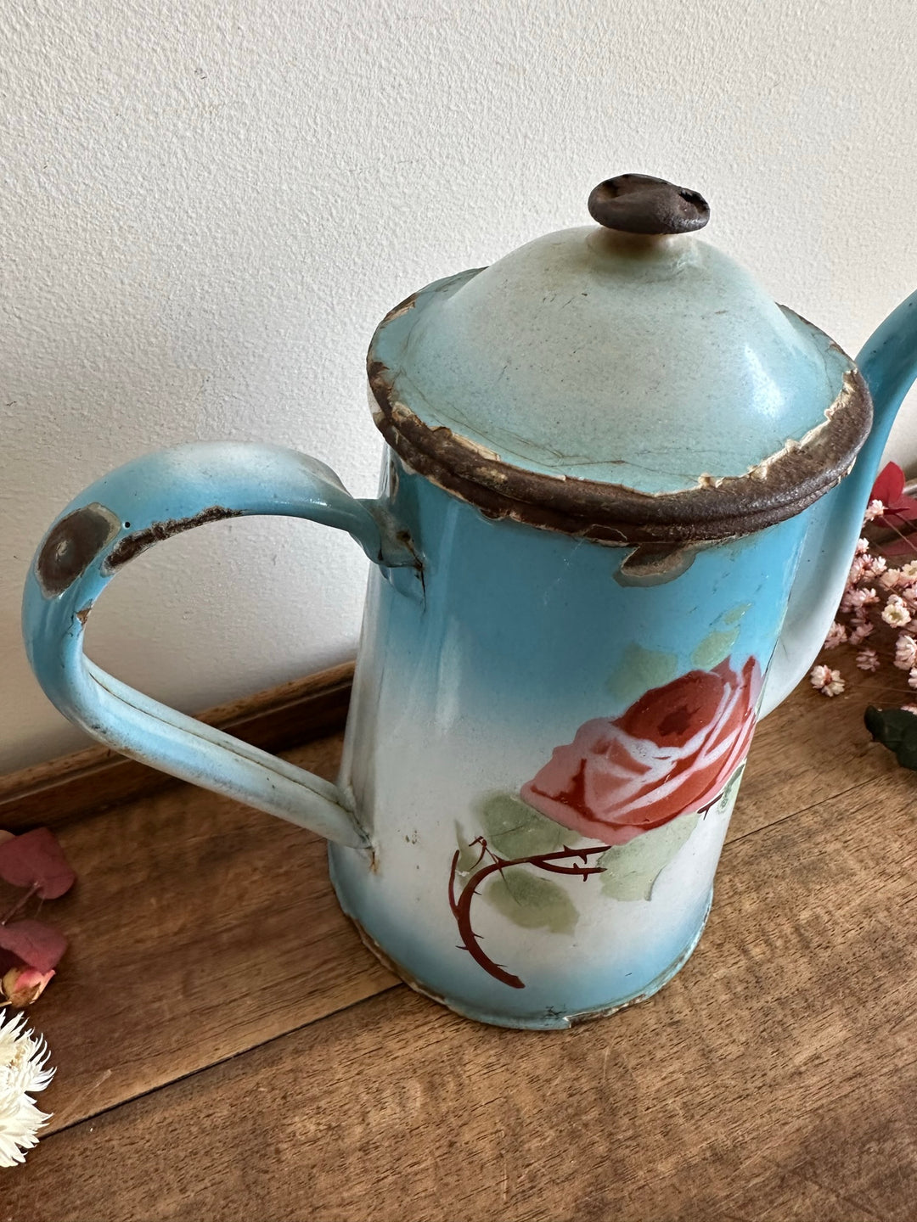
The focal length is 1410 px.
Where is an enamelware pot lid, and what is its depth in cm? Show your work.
Location: (617, 383)
Endpoints: (368, 355), (871, 410)
Span in pixels = sqrt((871 - 368)^2 + (410 - 355)^2) = 506 px
Actual span: about 12.4 cm
Depth = focal length * actual span / span in pixels = 1410 * 12.4 / 506 = 34.6 cm
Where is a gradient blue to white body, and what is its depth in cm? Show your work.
Location: (506, 719)
Endpoints: (458, 1007), (575, 543)
Span in pixels = sqrt((575 - 458)^2 + (1007 - 543)^2) = 479 px
Actual span: about 13.2 cm
Depth = focal length * actual span / span in pixels = 1410 * 13.2 / 479 = 38.9 cm
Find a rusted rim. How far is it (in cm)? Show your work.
Location: (624, 502)
Endpoints: (389, 444), (833, 484)
Span in pixels = sqrt((833 - 389)^2 + (484 - 444)^2) = 446 px
Actual span: about 10.7 cm
Depth = focal length * actual span / span in pixels = 1410 * 10.7 / 446 = 33.8 cm
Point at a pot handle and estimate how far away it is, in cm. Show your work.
Location: (128, 535)
Endpoints: (177, 446), (205, 787)
Span in pixels = sqrt((205 - 177)^2 + (787 - 446)^2) = 342 px
Actual span: about 8.6 cm
Depth = focal length * actual span / span in pixels = 1410 * 8.6 / 342 = 35.5 cm
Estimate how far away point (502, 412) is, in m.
0.341
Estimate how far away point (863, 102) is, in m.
0.510
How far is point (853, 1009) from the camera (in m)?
0.474
